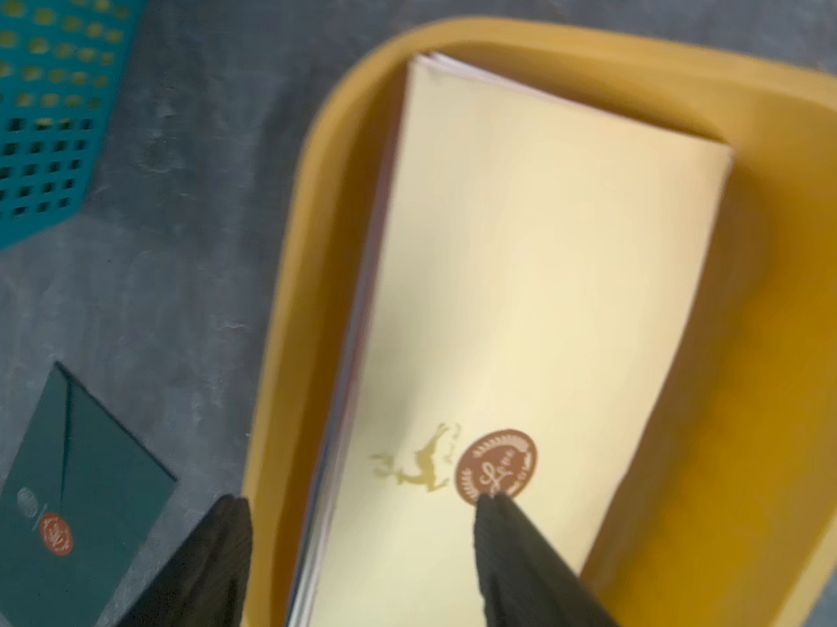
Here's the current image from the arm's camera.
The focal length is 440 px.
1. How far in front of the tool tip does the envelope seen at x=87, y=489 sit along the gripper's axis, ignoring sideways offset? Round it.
13cm
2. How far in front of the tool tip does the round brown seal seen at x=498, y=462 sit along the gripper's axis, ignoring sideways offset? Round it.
3cm
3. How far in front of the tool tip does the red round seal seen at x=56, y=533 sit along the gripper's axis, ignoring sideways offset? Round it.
13cm
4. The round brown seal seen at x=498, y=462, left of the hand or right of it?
right
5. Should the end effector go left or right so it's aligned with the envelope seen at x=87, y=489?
left
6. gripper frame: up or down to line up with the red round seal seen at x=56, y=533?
down
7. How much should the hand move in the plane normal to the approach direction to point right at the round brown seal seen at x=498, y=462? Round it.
4cm right; 2cm down
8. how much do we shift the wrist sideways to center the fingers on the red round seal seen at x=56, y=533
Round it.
21cm left
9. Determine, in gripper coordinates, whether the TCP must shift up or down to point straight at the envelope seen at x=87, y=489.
down
